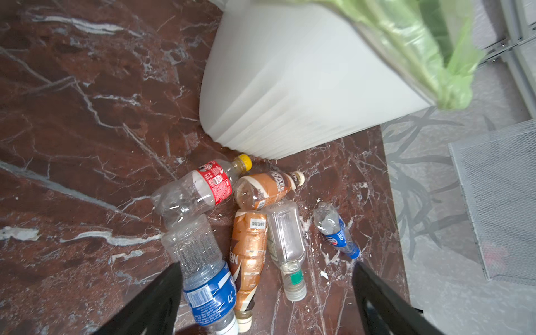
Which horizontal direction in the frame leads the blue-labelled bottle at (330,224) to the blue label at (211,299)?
left
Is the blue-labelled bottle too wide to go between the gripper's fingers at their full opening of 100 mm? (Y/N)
N
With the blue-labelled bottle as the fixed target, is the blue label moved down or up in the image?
up
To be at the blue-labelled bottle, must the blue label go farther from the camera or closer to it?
farther
